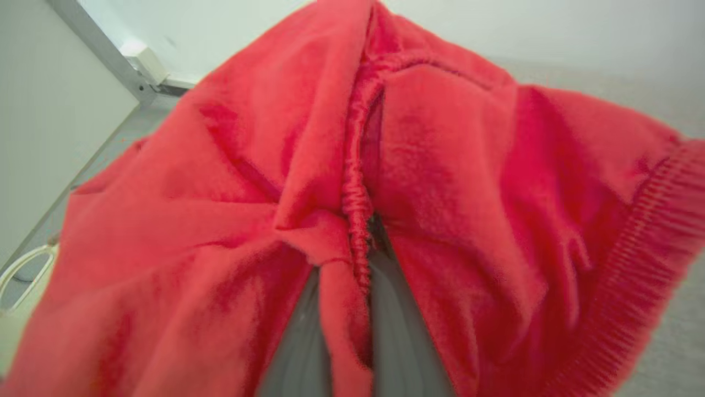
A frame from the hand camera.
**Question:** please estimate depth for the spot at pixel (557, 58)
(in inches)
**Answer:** 13.2 inches

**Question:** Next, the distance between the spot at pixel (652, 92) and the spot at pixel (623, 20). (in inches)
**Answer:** 4.2 inches

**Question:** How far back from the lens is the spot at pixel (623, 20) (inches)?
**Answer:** 11.0 inches

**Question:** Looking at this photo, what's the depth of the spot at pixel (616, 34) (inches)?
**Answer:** 11.5 inches

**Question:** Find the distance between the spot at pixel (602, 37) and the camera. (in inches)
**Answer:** 11.8 inches

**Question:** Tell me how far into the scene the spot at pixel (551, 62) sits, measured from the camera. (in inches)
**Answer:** 13.4 inches

